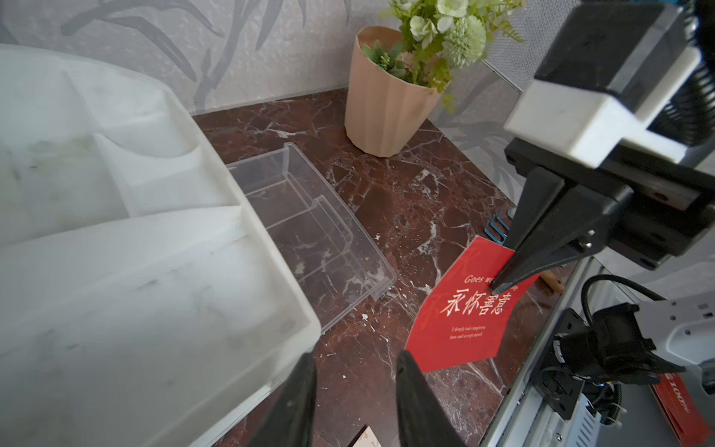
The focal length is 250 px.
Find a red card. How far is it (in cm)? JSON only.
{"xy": [463, 317], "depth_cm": 17.4}
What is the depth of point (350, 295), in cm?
40.5
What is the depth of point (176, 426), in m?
0.125
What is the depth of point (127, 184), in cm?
17.3
